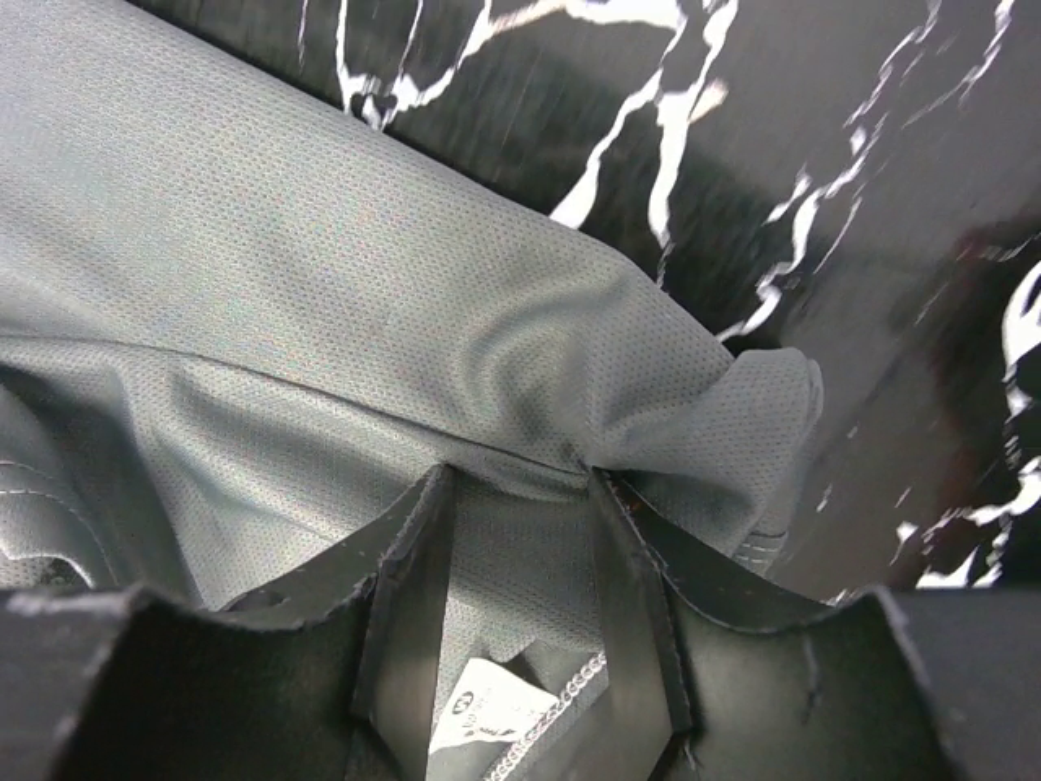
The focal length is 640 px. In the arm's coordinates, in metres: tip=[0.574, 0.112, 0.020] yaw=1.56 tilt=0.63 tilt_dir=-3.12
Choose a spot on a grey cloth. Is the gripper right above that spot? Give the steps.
Grey cloth: pixel (269, 316)
Where the gripper would land: (519, 476)
Offset right in the picture ≈ -0.056 m
Offset up in the picture ≈ 0.039 m
Picture right, in the arm's axes = (cos(yaw), sin(yaw)) = (cos(1.56), sin(1.56)) = (0.011, 1.000)
Picture up, in the arm's axes = (-sin(yaw), cos(yaw)) = (-1.000, 0.011)
Move = offset right × picture right + offset up × picture up = -0.056 × (0.011, 1.000) + 0.039 × (-1.000, 0.011) = (-0.040, -0.056) m
Goal = tip + move = (0.574, 0.112) + (-0.040, -0.056) = (0.534, 0.056) m
Distance to move = √((-0.040)² + (-0.056)²) = 0.069 m
Lined up (within 0.02 m)? 0.069 ≥ 0.02, so no
